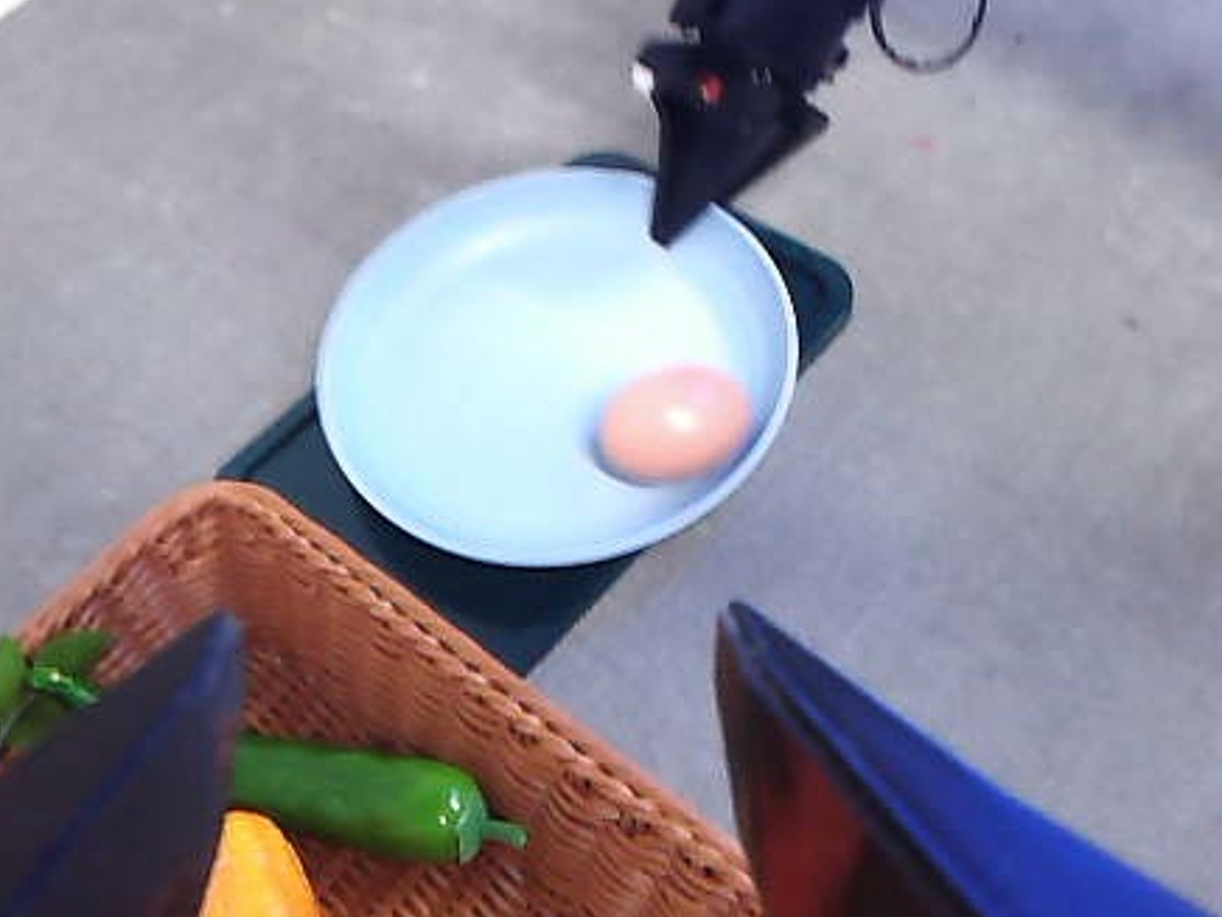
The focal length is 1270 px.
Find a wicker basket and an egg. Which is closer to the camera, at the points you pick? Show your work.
Wicker basket: at (435, 677), depth: about 42.9 cm
Egg: at (676, 424), depth: about 51.4 cm
Depths: 42.9 < 51.4
Answer: wicker basket
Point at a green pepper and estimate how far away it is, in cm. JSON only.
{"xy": [362, 795], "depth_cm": 42.2}
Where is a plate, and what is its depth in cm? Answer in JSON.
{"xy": [475, 379], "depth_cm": 57.9}
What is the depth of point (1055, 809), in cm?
43.0
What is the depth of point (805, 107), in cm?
52.4
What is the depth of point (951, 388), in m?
0.541
